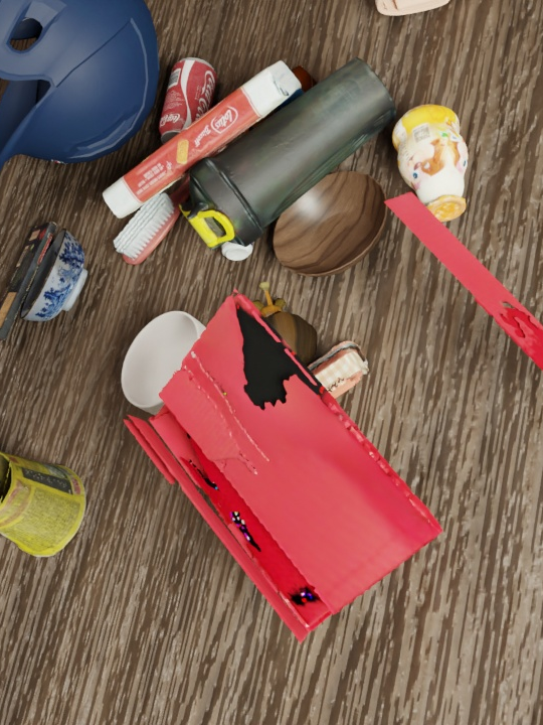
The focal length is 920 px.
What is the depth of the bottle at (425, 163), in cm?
85.6
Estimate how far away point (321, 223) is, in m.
0.884
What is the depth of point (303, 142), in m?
0.847
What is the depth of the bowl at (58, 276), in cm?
105.2
